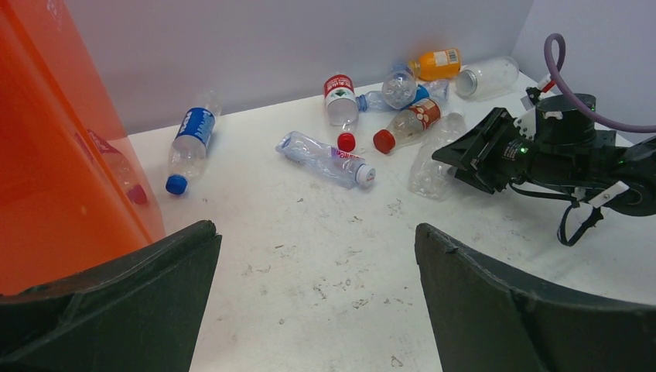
Which side of centre would the blue-capped bottle seen at (187,154) appear on in a copy of this photo wrongly mirrored left-to-right twice, left or right? Format: JSON
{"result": "left"}
If I poke the right side of the blue-capped bottle seen at (187,154), as seen in the image, does it move closer to the white cap seen at (365,174)? Format: JSON
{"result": "no"}
